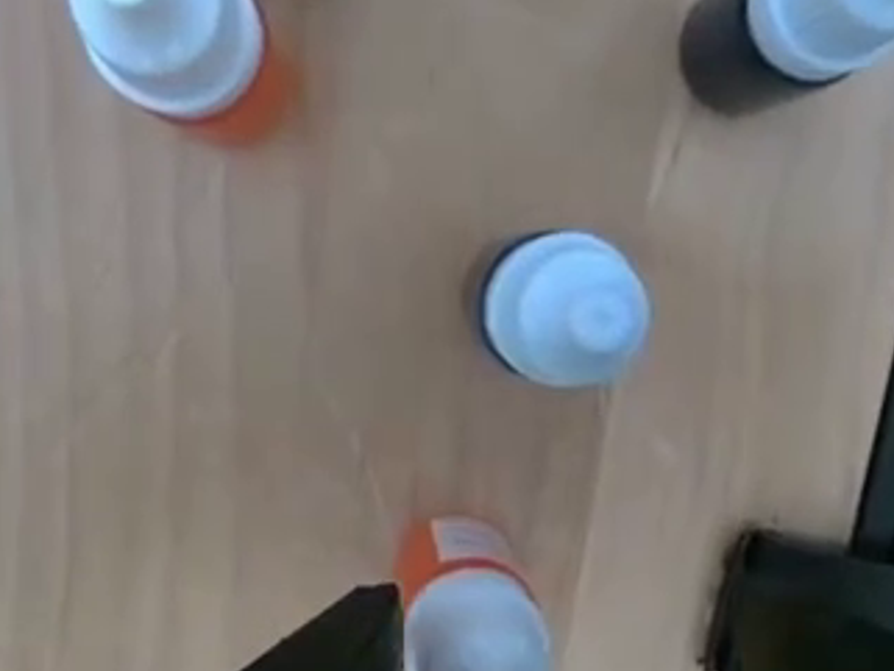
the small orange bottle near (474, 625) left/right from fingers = 0.010 metres to the left
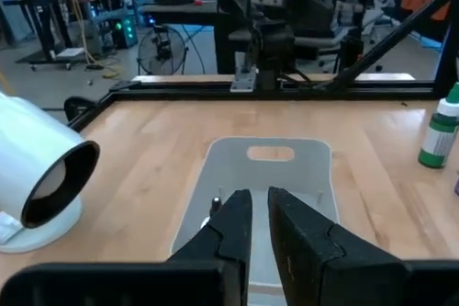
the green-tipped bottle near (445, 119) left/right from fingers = 0.273 metres to the right
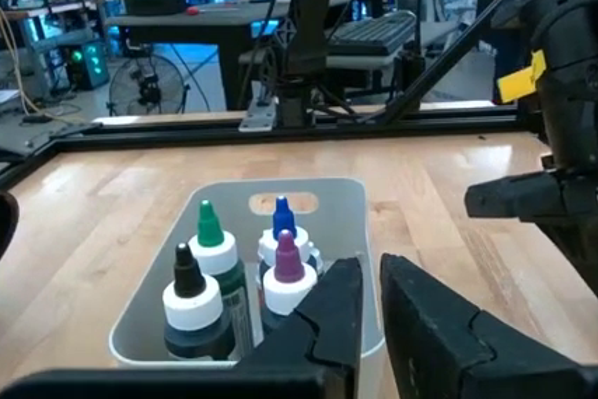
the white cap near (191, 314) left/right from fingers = 0.075 metres to the left
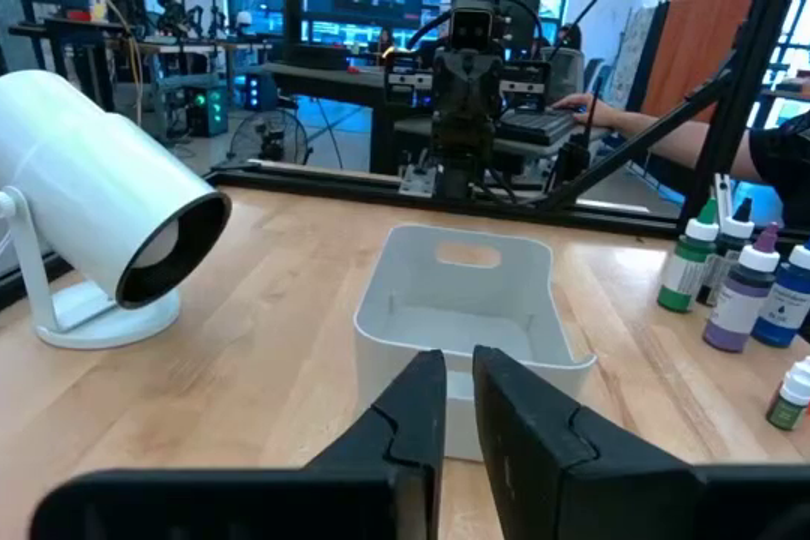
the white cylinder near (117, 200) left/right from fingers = 0.202 metres to the left
